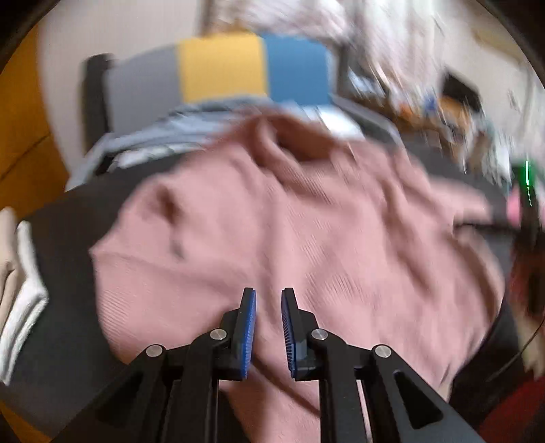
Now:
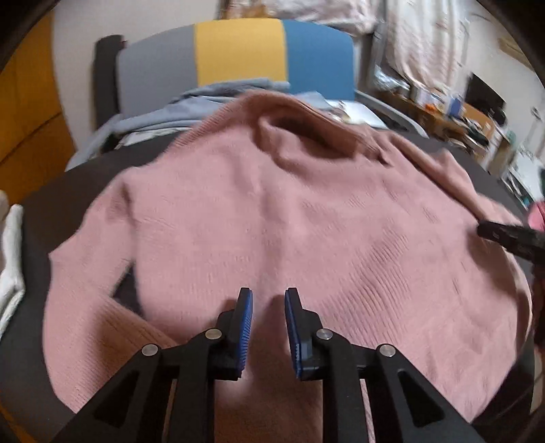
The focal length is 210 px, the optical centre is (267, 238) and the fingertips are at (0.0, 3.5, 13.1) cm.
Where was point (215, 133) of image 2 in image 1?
[215, 148]
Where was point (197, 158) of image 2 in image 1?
[201, 174]
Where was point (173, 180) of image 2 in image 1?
[181, 195]
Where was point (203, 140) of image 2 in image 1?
[205, 158]
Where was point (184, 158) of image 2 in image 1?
[189, 174]
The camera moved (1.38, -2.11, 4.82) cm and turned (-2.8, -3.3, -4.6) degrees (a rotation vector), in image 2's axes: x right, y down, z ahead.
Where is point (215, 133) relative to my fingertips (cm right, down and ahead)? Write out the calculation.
Same point in image 1: (215, 148)
Lens distortion: too large to triangulate
Depth ≈ 23.0 cm
Right of the camera ≈ -6.4 cm
Down from the camera ≈ -12.8 cm
From the fingertips = (right, down, depth) − fingertips = (-6.4, -12.8, 23.0) − (0.0, 3.5, 13.1) = (-6.4, -16.3, 9.9) cm
Would the fingertips close on that exact spot? no
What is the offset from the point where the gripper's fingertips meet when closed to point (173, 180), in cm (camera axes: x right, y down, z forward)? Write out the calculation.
Same point in image 1: (181, 195)
Lens distortion: too large to triangulate
Depth ≈ 18.8 cm
Right of the camera ≈ -9.4 cm
Down from the camera ≈ -5.8 cm
From the fingertips = (right, down, depth) − fingertips = (-9.4, -5.8, 18.8) − (0.0, 3.5, 13.1) = (-9.4, -9.3, 5.7) cm
Would the fingertips close on that exact spot? no
